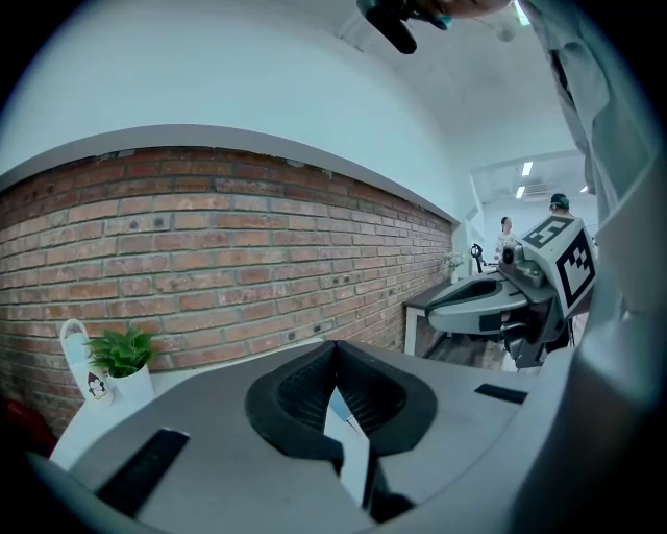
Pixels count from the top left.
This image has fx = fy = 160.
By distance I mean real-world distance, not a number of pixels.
Going straight from pixel <257, 294> to pixel <428, 313> covers 0.494 metres.
The distance from the camera to pixel <314, 186> is 0.626 metres.
Pixel <257, 294> lies at roughly 0.492 metres from the camera.
